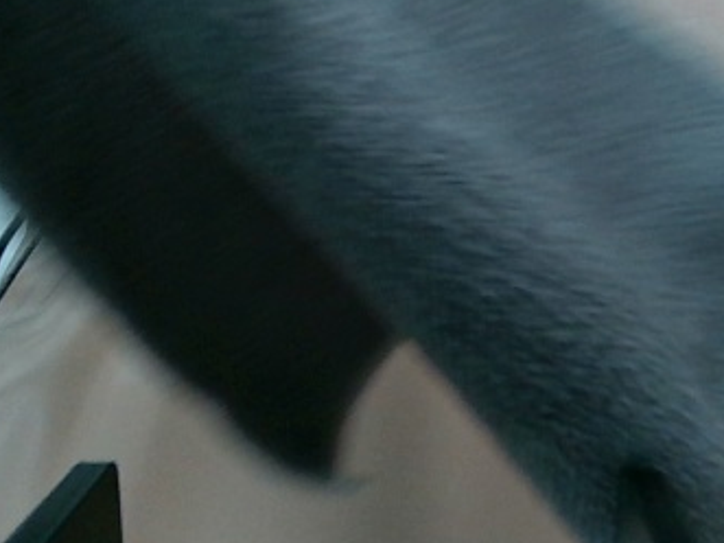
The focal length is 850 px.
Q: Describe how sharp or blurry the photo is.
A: The photo is blurry, with motion blur across much of it.
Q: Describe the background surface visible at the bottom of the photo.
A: It is a plain, pale beige surface, too blurred to identify.
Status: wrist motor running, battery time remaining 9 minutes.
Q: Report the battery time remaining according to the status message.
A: 9 minutes
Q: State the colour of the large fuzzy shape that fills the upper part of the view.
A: It is a dark bluish grey, fading to almost black.
Q: How far must the fingertips go to be at the spot located at (386, 88)?
A: 7.7 centimeters
